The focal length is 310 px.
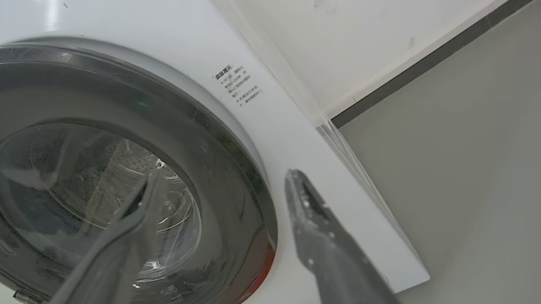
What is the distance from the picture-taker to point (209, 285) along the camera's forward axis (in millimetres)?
457

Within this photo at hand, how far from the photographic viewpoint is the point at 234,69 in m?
0.320

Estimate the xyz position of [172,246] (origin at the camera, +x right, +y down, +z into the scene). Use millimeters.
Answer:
(-161, 157, 481)

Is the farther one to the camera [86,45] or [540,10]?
[540,10]

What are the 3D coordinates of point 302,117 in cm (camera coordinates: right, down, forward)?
(3.4, -3.9, 35.9)

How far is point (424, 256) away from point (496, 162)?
23.5 cm

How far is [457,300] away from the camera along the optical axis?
529 millimetres

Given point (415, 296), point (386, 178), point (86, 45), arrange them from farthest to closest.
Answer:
point (386, 178), point (415, 296), point (86, 45)

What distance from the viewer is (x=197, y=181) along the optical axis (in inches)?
13.74

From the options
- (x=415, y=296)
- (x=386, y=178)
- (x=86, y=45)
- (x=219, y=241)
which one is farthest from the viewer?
(x=386, y=178)

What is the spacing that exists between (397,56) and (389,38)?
0.062 m

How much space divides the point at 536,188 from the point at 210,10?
24.33 inches

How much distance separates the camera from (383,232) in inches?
18.72

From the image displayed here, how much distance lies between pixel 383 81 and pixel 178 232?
0.771 m

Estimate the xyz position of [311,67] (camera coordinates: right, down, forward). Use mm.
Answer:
(119, -251, 942)

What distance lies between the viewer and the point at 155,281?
482 mm

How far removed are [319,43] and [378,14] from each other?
16.3cm

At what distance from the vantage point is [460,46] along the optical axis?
933mm

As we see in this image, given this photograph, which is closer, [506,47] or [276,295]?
[276,295]

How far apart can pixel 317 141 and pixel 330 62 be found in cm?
62.3

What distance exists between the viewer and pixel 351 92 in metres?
0.995

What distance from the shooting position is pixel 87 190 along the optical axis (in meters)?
0.443

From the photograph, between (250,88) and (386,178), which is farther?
(386,178)
